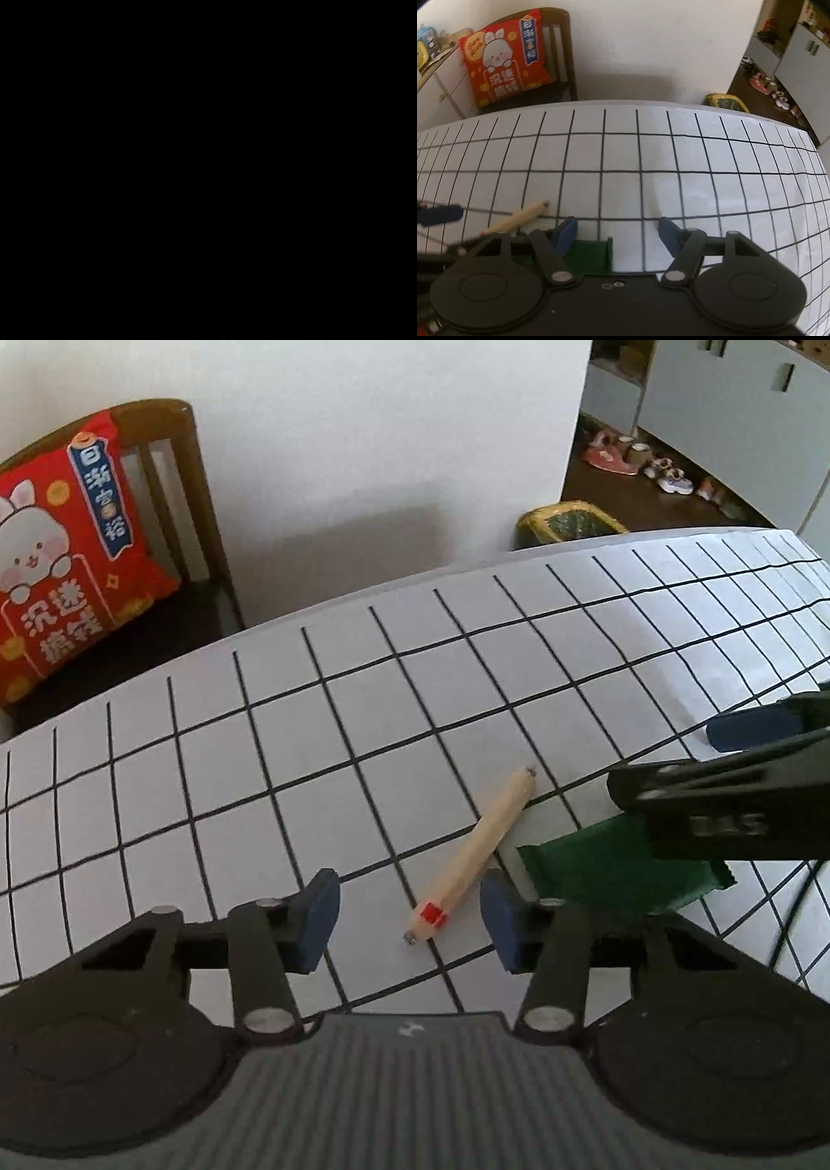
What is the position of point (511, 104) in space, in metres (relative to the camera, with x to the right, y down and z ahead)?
(-0.438, -0.293, 0.655)

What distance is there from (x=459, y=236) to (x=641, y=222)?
0.649 feet

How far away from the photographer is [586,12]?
53.7 cm

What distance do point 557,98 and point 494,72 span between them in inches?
11.53

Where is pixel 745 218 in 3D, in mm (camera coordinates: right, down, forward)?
(129, 42, 164)

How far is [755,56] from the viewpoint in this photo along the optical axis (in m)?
1.619

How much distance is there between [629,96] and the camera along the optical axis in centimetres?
95.4

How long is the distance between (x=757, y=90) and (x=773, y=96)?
20.9 centimetres

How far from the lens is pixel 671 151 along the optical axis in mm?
198

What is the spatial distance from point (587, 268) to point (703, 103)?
114.0cm

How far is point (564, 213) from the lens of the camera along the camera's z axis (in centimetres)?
16.6

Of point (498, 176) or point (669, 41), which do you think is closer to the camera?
point (498, 176)

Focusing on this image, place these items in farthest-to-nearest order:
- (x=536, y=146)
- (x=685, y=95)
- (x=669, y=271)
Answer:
(x=685, y=95)
(x=536, y=146)
(x=669, y=271)

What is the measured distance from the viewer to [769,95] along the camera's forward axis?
4.839 ft

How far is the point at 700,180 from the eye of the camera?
183 mm

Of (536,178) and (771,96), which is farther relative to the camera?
(771,96)

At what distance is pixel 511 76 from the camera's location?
0.581 m

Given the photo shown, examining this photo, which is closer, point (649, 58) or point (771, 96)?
point (649, 58)

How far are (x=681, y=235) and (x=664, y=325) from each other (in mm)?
62

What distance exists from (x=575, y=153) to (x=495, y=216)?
0.107 metres

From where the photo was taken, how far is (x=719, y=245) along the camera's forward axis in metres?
0.076

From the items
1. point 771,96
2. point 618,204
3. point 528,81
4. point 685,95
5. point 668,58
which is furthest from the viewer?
point 771,96

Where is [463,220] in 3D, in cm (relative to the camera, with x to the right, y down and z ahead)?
(-17.4, 4.9, 15.7)
